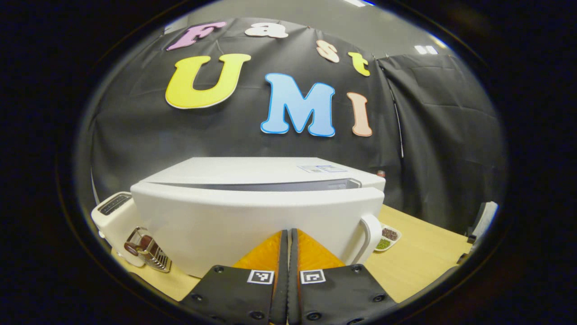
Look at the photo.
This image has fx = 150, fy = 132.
> Need to know how much deeper the spot at (347, 69) is than the spot at (339, 195). (in cm) Return JSON.
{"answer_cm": 54.0}
> Is the spot at (314, 110) or is the spot at (328, 182) the farther one from the camera? Return JSON.
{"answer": "spot at (314, 110)"}
> Report the depth value at the spot at (260, 105). (in cm) Return JSON.
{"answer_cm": 52.0}
> Along the viewing direction, how far away is the spot at (379, 120)? (in cm) Return JSON.
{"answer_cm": 81.5}
> Find the distance between the spot at (373, 118) and the camera. (in cm) Return JSON.
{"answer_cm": 78.9}
> Distance from the spot at (314, 110) to the spot at (379, 120)? (in cm) Return JSON.
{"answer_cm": 54.7}
